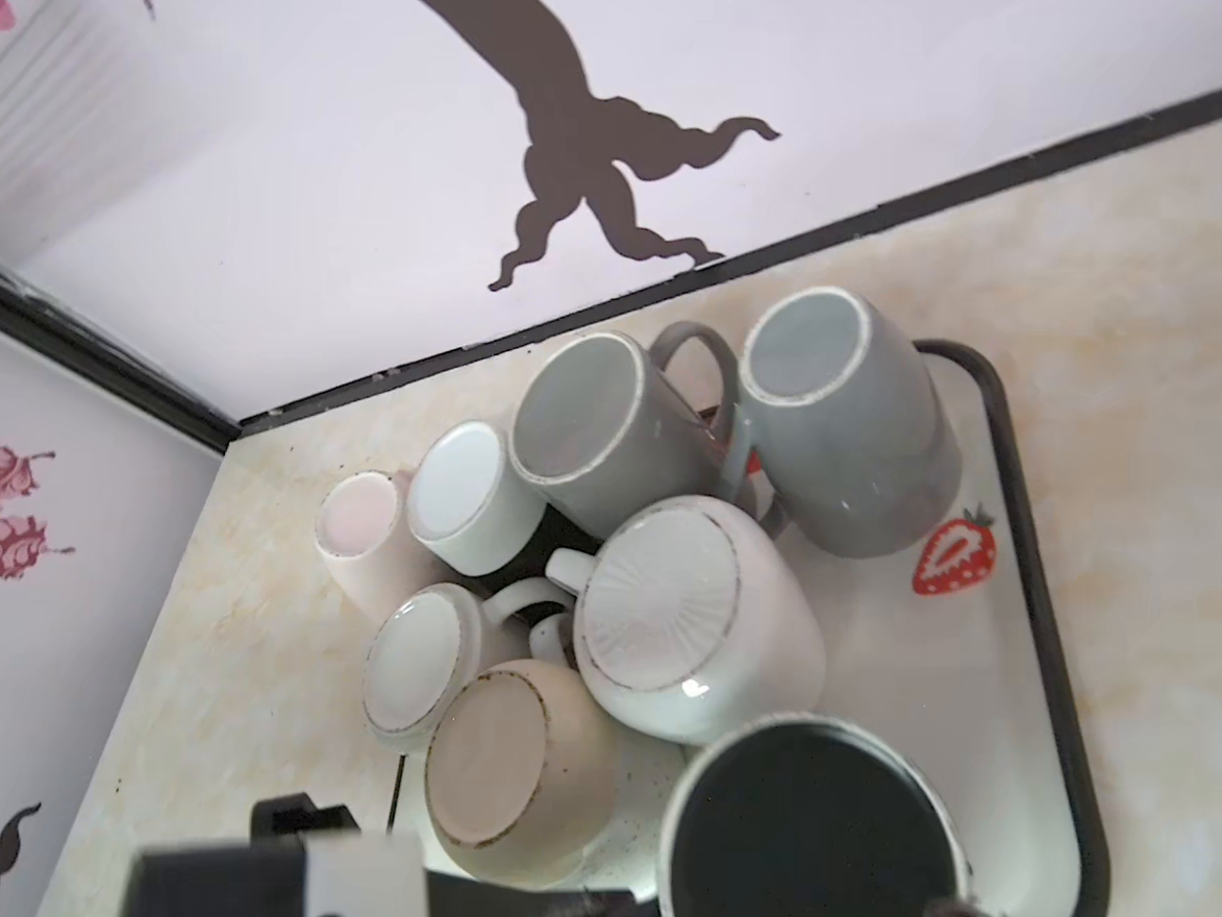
Let's figure out how wide the grey mug at (844, 427) is.
=> 3.2 in
I'm curious how long the grey mug at (844, 427) is.
=> 4.5 in
How distant is the grey mug at (844, 427) from the plain white mug at (455, 632)?
=> 7.9 in
Can you tell me whether the grey mug at (844, 427) or the plain white mug at (455, 632) is closer to the camera?
=> The grey mug
